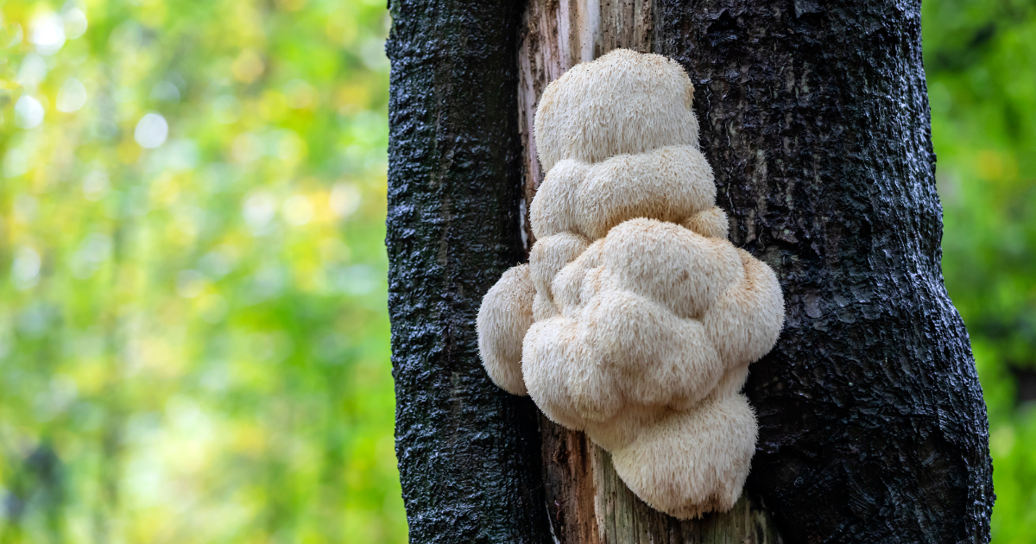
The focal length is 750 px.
> In this picture, how far from the camera is the lion's mane mushroom at pixel (x=635, y=290) in inches? Answer in JSON.
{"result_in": 21.6}
> Give the true size of the lion's mane mushroom at pixel (x=635, y=290) along its longest axis. Measure in inches. Answer in JSON.
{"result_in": 13.8}
> How much is the width of the lion's mane mushroom at pixel (x=635, y=290) in inches? Answer in JSON.
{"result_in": 8.8}
